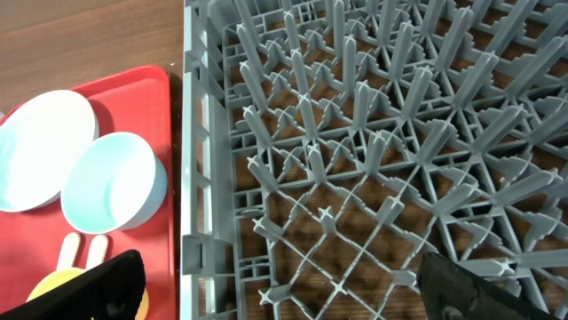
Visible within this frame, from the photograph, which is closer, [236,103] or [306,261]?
[306,261]

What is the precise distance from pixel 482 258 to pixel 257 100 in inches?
10.69

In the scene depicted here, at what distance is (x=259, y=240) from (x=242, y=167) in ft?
0.280

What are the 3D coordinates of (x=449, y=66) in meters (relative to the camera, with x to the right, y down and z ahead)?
(0.188, -0.104, 0.320)

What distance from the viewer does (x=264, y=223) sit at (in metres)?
0.241

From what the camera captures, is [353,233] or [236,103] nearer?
[353,233]

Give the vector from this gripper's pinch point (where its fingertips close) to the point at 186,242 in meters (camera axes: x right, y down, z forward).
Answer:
(-0.073, 0.030, 0.129)

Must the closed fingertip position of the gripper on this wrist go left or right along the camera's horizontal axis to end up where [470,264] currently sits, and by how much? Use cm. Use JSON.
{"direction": "right", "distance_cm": 14.6}

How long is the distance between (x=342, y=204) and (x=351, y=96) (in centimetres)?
13.0

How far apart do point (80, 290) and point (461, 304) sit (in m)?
0.094

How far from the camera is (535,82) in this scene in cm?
29.9

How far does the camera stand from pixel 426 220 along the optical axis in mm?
280

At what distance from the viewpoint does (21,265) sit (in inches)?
14.16

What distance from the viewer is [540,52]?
250 millimetres

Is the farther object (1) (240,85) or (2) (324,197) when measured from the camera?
(1) (240,85)

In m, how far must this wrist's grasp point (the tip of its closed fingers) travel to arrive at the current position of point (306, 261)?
0.204

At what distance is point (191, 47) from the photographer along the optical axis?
0.990 ft

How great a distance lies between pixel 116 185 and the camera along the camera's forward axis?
1.203ft

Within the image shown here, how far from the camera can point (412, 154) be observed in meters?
0.296

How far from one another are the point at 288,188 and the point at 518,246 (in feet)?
0.699

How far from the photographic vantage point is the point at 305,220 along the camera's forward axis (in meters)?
0.302

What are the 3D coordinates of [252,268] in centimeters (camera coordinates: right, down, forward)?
(-2.9, 11.0, 28.9)

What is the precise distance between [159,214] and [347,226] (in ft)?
0.721

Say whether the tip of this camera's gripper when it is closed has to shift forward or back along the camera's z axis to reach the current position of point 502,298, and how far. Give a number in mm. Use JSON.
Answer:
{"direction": "back", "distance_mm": 32}

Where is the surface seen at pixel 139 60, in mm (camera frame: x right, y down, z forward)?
(-224, -155, 452)
